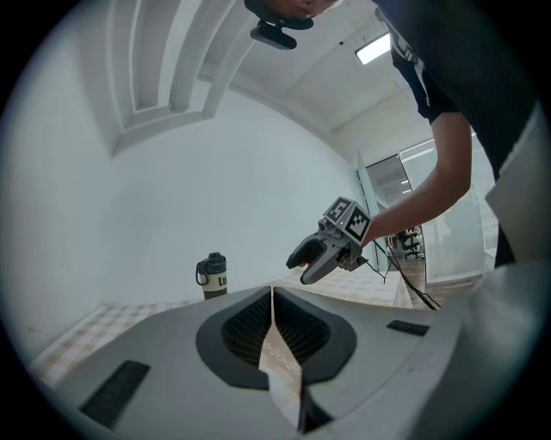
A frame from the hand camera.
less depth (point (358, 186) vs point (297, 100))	Point (297, 100).
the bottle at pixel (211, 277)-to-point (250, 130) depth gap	57.1 centimeters.
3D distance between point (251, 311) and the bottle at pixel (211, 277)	32.7 centimeters.
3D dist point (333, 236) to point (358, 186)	260.2 centimeters.
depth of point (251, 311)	7.2 centimeters.
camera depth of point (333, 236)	25.3 centimeters.
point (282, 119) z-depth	123.8 centimeters.
